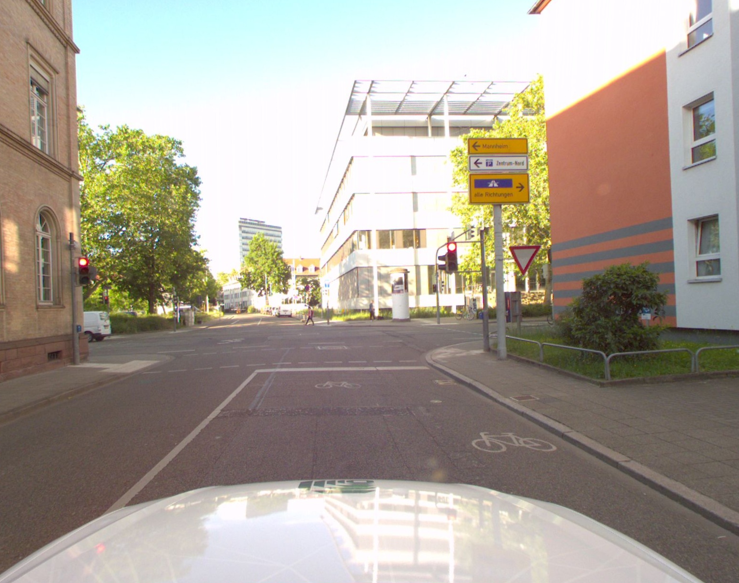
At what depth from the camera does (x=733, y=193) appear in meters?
11.0

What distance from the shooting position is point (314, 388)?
8.58 meters

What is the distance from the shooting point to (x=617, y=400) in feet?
22.5

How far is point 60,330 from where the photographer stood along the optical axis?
12859mm

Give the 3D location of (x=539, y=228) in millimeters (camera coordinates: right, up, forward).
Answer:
(12651, 4667, 36468)

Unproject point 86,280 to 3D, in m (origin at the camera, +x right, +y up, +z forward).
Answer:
(-8.66, 0.34, 13.36)

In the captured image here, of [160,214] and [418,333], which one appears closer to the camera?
[418,333]

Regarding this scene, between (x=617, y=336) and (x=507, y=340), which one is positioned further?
(x=507, y=340)

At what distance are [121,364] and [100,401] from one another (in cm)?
627

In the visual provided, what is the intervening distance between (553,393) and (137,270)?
150 feet

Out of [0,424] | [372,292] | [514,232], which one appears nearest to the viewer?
[0,424]

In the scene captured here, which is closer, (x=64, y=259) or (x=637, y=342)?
(x=637, y=342)

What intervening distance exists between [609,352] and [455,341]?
953cm

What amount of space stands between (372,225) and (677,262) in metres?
36.5

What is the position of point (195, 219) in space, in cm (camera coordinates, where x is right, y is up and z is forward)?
(-1375, 553, 3520)

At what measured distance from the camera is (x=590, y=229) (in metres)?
15.8

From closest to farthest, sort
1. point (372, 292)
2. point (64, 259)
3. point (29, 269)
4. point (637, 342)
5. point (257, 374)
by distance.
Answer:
point (637, 342) < point (257, 374) < point (29, 269) < point (64, 259) < point (372, 292)

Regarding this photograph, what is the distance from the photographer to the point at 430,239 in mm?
48840

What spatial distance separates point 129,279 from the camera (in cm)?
4212

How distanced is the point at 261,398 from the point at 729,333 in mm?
10716

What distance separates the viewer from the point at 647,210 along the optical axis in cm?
1345

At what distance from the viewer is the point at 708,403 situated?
6.45 metres

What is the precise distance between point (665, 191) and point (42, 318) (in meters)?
16.9
